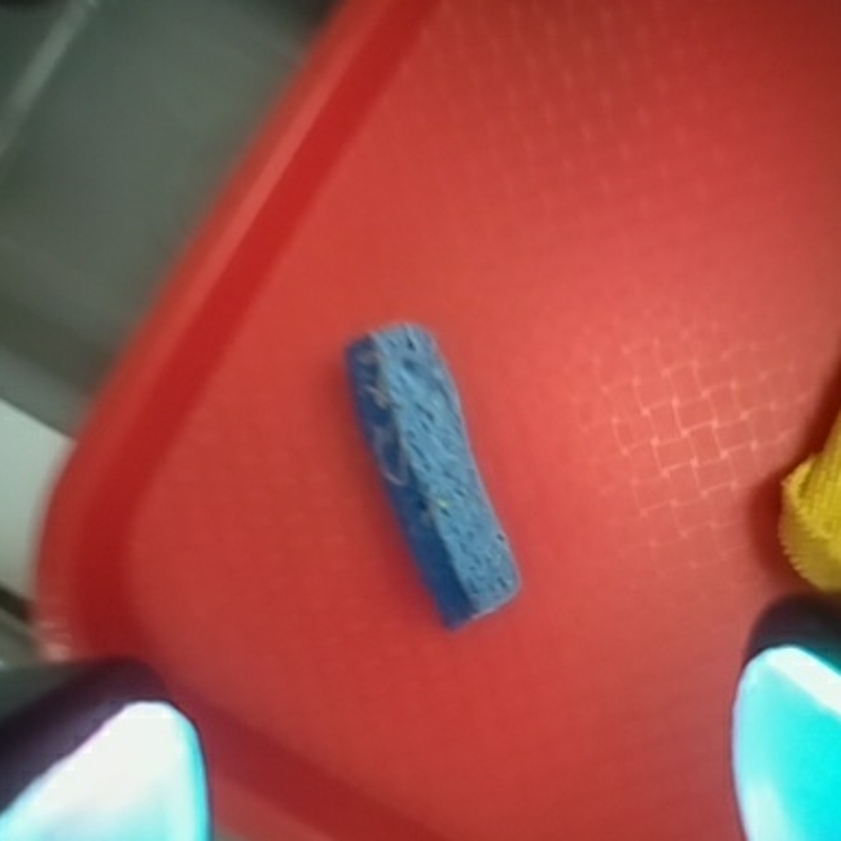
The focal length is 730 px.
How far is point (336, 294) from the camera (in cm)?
18.8
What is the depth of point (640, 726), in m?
0.179
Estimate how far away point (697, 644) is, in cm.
18.1
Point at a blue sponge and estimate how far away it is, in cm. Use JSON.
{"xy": [404, 386], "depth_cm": 15.9}
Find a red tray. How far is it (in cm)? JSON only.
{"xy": [651, 167], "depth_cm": 19.1}
